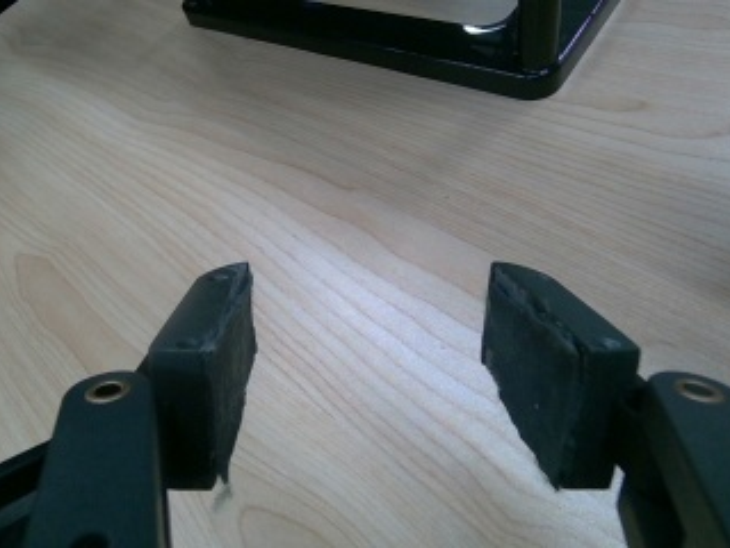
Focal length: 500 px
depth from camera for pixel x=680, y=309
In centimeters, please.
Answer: approximately 16.8 cm
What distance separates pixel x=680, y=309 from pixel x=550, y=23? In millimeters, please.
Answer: approximately 123 mm
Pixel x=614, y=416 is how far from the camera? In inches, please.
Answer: approximately 2.9 in
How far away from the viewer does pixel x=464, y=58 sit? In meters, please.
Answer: approximately 0.240 m
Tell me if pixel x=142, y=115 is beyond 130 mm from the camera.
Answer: yes
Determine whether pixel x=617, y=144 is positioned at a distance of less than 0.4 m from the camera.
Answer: yes
